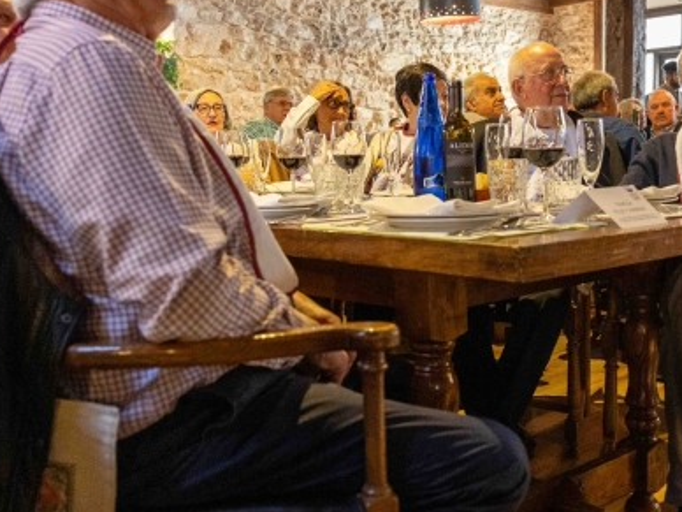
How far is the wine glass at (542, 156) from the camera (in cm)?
155.5
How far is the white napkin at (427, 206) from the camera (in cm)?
138.3
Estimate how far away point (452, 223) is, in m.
1.338
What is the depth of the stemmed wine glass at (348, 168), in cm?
175.4
